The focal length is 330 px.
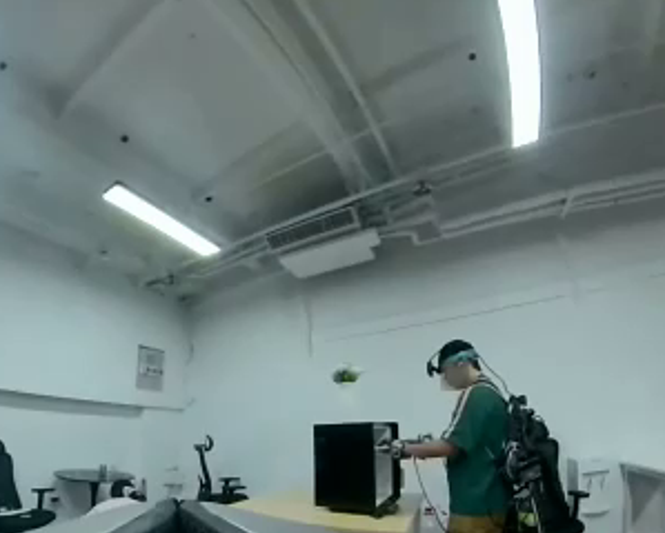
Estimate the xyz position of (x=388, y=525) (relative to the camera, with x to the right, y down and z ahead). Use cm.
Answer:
(36.0, 115.4, 137.2)

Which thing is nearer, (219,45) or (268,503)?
(268,503)

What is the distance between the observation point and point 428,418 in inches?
119.36

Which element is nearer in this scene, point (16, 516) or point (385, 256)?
point (16, 516)

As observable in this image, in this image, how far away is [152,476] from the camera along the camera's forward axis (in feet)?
10.004

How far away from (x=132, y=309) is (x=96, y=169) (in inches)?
71.32

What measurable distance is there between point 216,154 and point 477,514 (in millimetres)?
3134

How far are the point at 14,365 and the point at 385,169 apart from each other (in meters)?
4.058

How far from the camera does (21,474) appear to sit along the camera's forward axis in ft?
5.544

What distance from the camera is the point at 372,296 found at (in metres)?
3.727

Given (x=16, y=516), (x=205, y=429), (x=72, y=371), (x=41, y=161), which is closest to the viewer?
(x=16, y=516)

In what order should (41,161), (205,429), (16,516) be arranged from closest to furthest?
(16,516)
(41,161)
(205,429)

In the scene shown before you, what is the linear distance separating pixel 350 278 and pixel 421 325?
3.014 feet

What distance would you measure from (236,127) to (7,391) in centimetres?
316.3

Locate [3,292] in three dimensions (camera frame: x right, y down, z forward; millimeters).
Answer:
(-2955, 86, 2102)

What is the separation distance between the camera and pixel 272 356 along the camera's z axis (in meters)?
3.815

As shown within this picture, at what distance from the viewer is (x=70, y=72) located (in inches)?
70.52

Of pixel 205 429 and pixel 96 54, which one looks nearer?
pixel 96 54

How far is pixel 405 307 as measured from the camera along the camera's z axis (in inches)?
139.68

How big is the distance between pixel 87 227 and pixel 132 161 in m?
1.027

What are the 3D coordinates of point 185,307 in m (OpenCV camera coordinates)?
(-2.041, 0.547, 4.465)

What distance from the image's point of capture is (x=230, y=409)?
369.1 centimetres

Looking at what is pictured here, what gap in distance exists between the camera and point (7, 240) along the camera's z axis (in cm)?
229.0
